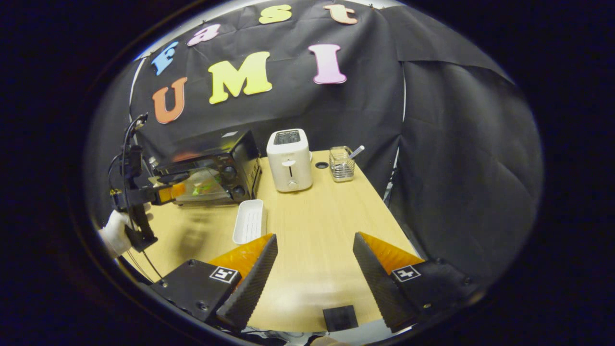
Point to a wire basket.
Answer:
(342, 163)

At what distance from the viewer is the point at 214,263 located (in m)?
0.076

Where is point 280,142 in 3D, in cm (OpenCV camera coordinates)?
(-9.2, -12.3, 46.9)

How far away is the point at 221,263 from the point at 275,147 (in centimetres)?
37.0

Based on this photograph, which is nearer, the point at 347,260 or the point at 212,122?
the point at 347,260

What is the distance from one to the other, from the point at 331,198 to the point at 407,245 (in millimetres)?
267

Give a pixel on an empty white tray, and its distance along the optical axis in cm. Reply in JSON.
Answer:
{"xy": [250, 221], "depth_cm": 37.1}

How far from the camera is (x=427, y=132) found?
0.563m

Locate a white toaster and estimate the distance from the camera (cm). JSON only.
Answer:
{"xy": [289, 160], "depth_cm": 42.5}

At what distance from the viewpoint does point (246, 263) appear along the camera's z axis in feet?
0.283

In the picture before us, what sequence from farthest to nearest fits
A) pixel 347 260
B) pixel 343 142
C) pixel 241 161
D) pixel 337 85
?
1. pixel 343 142
2. pixel 337 85
3. pixel 241 161
4. pixel 347 260

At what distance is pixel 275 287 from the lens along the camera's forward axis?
8.85 inches

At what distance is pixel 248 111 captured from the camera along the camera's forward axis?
0.684 m

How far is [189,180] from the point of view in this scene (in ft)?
1.179

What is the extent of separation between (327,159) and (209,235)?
56.1cm

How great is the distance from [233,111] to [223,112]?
0.213 feet

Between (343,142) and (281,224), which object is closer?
(281,224)

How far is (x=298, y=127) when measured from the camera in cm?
75.5

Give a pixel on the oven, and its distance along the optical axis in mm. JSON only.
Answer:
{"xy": [238, 156], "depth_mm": 377}

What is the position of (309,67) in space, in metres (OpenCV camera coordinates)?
(-0.004, -0.616, 0.575)

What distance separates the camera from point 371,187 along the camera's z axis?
47.9 centimetres
